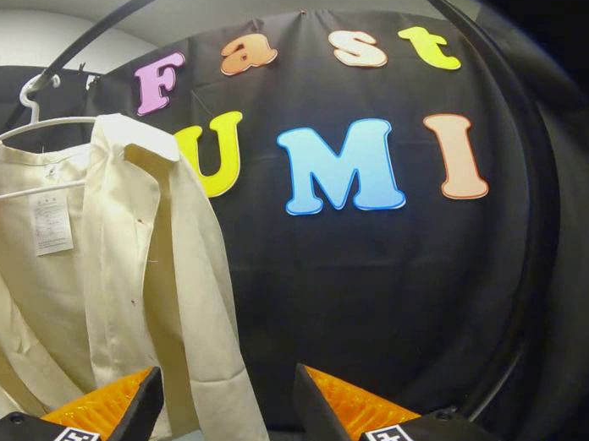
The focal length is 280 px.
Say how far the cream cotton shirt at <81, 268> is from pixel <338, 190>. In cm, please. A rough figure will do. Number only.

67

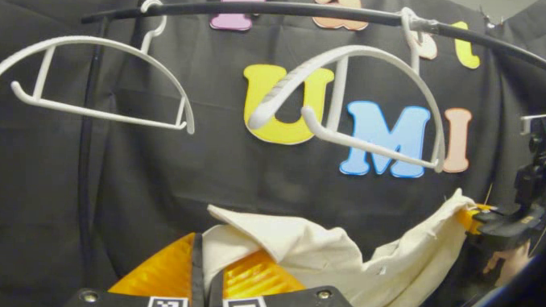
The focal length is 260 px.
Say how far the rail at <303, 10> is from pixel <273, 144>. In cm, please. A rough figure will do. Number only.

68

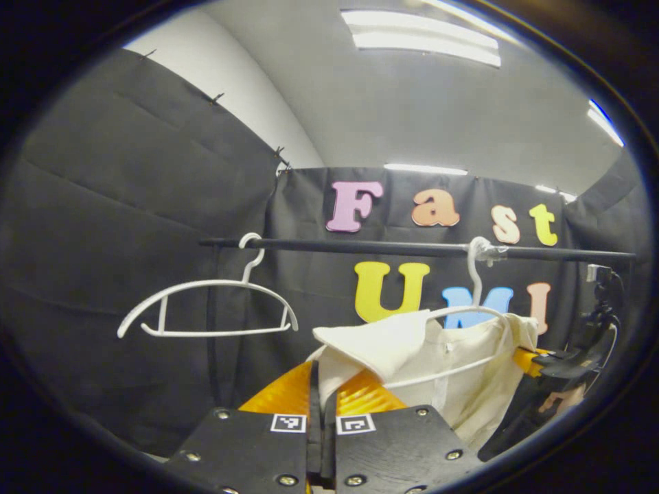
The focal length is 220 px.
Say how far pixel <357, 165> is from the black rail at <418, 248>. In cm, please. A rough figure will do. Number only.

307

